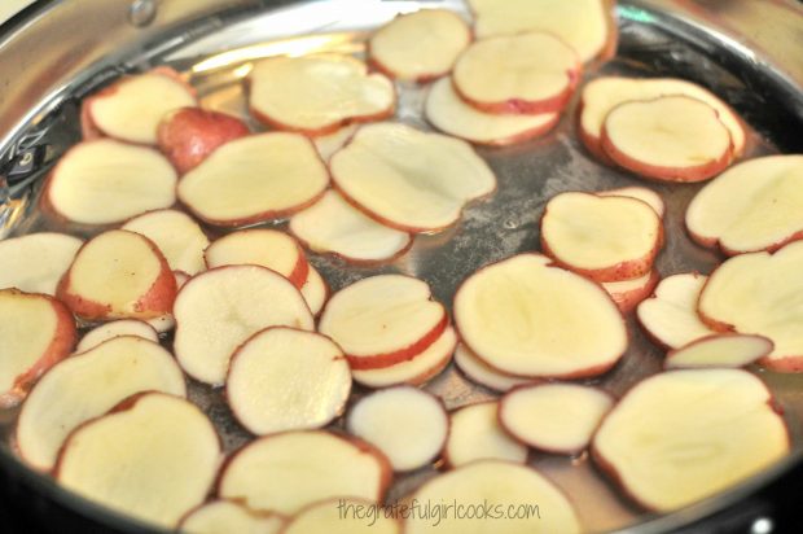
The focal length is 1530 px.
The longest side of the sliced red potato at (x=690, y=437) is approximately 5.6 cm.
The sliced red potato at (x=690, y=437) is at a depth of 45.7 cm.
